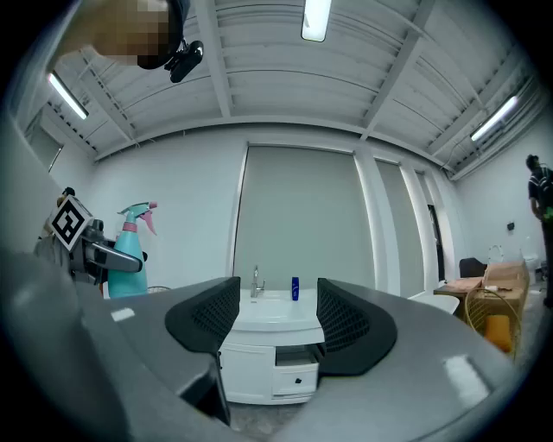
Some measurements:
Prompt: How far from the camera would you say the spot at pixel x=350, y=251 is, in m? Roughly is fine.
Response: 1.25 metres

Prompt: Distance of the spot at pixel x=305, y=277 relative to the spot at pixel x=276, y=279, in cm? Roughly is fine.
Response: 28 centimetres

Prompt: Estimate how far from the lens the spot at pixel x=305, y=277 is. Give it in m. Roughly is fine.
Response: 1.16 metres

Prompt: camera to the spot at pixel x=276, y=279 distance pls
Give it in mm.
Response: 1147 millimetres

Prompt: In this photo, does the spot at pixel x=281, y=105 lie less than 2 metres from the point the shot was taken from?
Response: Yes

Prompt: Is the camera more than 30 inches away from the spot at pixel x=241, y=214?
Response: Yes

